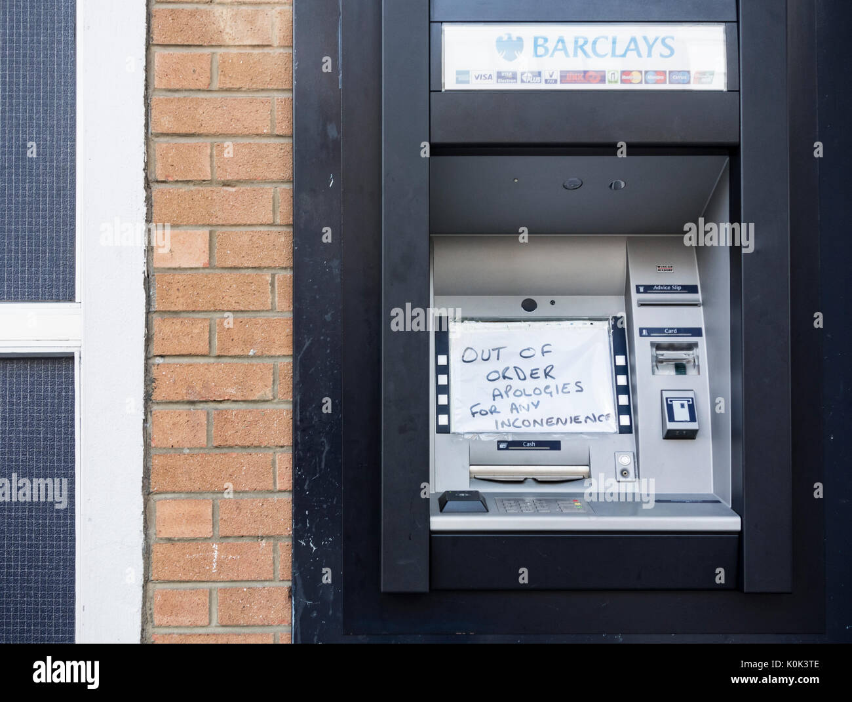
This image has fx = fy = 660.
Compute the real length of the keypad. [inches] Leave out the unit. 6.4
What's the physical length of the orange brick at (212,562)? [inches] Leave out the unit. 8.6
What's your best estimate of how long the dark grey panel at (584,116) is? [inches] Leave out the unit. 20.5
